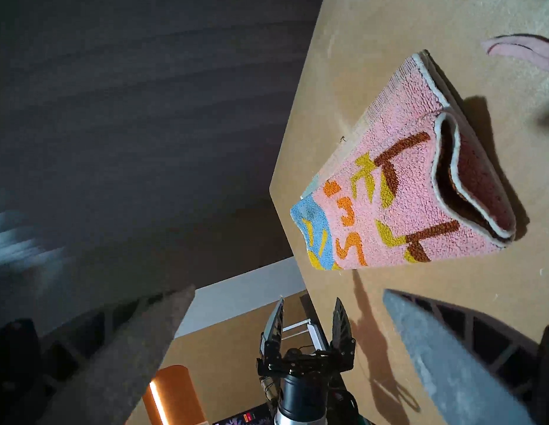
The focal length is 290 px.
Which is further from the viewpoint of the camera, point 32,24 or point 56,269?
point 56,269

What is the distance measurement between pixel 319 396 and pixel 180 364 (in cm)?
198.5

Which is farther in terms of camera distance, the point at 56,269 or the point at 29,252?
the point at 56,269

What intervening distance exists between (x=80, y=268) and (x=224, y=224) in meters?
1.15

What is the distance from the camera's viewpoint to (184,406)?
79.15 inches

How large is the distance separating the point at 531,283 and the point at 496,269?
0.03 meters

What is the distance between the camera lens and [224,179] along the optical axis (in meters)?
1.75

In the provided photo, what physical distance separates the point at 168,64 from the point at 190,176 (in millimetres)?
762

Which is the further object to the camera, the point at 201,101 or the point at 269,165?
the point at 269,165

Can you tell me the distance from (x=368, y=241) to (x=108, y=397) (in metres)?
0.30

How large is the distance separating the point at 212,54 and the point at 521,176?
0.99 metres

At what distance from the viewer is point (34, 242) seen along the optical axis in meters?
1.66

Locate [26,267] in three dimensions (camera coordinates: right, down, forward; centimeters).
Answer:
(-187.8, 41.7, 193.8)

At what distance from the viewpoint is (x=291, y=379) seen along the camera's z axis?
15.00 inches

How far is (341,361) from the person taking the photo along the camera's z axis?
0.40 metres

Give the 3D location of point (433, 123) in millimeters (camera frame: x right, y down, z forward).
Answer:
(102, -58, 173)

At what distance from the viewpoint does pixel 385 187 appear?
0.26 m

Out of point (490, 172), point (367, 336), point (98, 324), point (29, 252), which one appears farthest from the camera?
point (29, 252)

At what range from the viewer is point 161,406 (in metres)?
1.99

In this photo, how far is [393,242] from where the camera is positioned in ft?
0.89

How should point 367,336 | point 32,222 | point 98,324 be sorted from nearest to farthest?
point 98,324
point 367,336
point 32,222

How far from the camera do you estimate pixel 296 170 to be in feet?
1.78

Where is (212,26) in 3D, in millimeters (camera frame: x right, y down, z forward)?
(-197, -576, 836)
